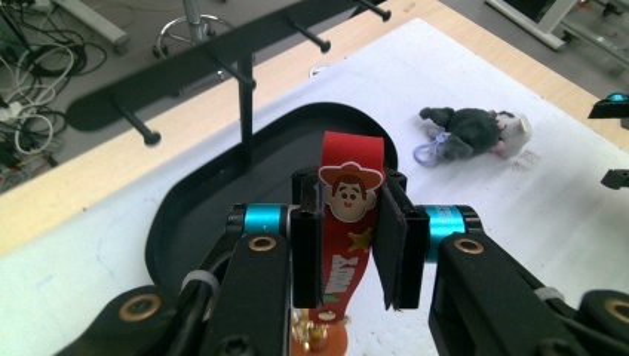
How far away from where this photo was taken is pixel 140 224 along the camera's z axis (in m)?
0.331

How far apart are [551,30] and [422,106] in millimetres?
1882

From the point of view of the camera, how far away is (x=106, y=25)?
1.305 metres

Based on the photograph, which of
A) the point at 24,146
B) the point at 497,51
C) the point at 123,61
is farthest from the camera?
the point at 123,61

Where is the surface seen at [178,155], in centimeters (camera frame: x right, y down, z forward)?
(-16.2, -2.8, 38.2)

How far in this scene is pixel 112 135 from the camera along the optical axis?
3.684 ft

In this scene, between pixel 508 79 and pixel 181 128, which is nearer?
pixel 181 128

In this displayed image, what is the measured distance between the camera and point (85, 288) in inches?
11.66

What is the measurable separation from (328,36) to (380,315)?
1.492 feet

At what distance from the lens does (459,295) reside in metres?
0.062

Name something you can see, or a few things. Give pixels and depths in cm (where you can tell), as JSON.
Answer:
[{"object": "red cowboy-print strap", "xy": [349, 223], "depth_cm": 9.7}, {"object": "black hook rack", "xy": [244, 67]}]

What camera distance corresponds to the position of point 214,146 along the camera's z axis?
395 mm

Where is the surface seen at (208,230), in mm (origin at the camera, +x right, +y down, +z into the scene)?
(-111, 55, 335)

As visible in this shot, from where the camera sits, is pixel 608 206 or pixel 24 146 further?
pixel 24 146

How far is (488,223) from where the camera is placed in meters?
0.378

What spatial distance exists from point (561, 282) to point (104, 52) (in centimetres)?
162.8

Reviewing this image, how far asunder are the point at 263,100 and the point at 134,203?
21.1 centimetres

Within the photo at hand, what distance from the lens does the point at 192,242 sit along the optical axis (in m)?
0.327
